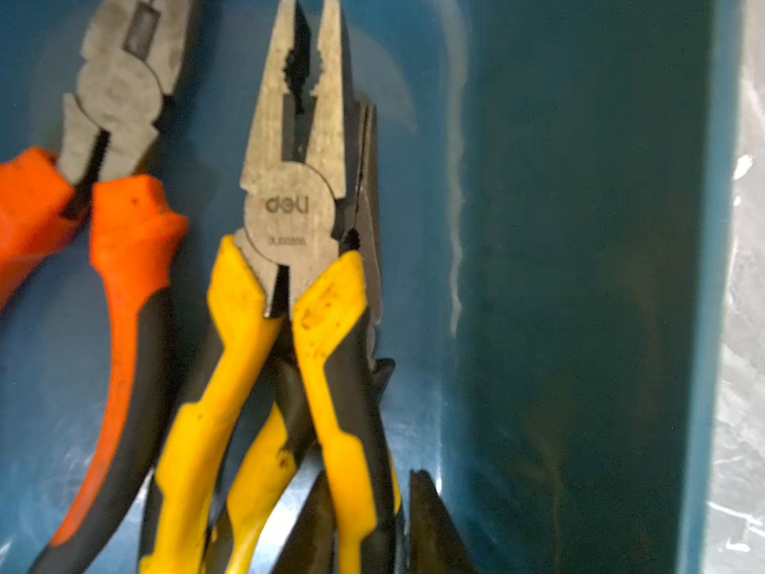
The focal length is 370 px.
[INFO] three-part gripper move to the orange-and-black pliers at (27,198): 70 millimeters left, 68 millimeters up, 12 millimeters forward
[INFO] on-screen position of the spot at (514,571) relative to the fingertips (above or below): below
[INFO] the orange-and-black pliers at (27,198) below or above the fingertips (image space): above
